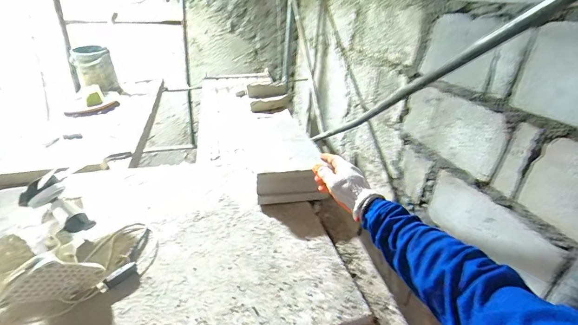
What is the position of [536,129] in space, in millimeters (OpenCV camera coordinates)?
(551, -74, 672)

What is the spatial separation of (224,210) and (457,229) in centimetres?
69.9

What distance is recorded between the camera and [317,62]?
185.0 cm

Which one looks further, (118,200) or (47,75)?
(47,75)

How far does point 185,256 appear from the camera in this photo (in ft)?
2.102

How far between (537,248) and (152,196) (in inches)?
37.76

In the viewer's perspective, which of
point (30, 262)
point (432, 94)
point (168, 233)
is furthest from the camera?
point (432, 94)

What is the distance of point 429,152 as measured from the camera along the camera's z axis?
1.010 metres

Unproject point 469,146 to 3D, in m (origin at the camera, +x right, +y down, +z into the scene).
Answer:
(0.506, -0.046, 0.847)

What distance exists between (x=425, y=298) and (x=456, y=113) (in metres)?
0.656

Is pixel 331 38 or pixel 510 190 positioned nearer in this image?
pixel 510 190

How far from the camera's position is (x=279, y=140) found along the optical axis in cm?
102.5

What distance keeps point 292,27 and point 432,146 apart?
120.6cm

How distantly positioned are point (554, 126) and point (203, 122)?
120.1cm

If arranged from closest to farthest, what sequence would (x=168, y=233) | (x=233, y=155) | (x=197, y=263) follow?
1. (x=197, y=263)
2. (x=168, y=233)
3. (x=233, y=155)

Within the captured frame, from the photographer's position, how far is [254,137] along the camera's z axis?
119.1 centimetres

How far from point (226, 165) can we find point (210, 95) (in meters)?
0.737

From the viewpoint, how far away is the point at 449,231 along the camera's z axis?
952 mm

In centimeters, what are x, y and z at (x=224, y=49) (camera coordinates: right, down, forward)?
(-46.6, -81.5, 218.5)

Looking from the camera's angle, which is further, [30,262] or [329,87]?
[329,87]

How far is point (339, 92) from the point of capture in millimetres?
1601

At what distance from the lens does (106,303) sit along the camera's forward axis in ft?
1.774

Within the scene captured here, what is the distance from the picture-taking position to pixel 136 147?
1069mm
